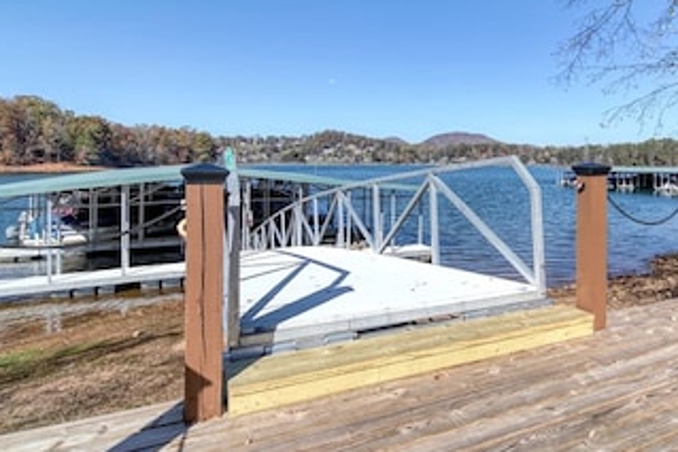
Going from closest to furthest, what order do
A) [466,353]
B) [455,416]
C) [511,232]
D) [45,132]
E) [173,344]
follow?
1. [455,416]
2. [466,353]
3. [173,344]
4. [511,232]
5. [45,132]

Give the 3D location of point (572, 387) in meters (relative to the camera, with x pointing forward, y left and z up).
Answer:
(2.72, -1.30, -0.87)

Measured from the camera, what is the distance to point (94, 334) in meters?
9.29

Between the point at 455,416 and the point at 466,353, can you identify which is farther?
the point at 466,353

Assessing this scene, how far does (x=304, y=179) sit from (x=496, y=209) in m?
18.5

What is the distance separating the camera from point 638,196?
4340cm

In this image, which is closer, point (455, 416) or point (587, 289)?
point (455, 416)

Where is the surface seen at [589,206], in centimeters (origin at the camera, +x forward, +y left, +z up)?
(349, -186, 14)

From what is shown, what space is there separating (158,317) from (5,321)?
287 centimetres

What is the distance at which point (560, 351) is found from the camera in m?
3.27

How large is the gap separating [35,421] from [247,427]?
3.81 m

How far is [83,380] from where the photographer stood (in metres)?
6.75

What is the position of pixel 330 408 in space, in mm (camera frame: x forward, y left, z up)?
(2769, -3, -902)

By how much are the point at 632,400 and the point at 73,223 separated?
68.7 ft

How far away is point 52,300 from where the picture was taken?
40.2 ft

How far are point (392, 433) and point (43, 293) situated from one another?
1176 centimetres

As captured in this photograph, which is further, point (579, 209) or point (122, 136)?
point (122, 136)

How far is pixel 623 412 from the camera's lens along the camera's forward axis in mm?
2399

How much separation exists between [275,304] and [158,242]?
41.5 feet

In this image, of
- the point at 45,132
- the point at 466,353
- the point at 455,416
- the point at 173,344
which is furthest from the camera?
the point at 45,132

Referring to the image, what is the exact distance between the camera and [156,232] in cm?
1753

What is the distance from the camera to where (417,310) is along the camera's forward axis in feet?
12.1

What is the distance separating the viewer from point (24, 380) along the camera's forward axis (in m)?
7.03
